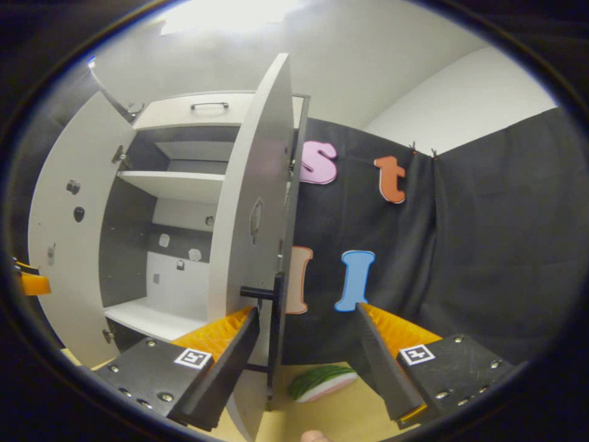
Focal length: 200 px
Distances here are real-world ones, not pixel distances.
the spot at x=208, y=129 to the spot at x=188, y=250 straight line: 0.460m.
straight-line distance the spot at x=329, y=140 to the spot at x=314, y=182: 0.295m.
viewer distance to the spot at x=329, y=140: 0.869m.
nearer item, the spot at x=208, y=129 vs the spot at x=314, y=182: The spot at x=208, y=129.
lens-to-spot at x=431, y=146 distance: 1.101m.
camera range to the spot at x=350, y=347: 0.692m.
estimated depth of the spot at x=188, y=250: 0.626m.
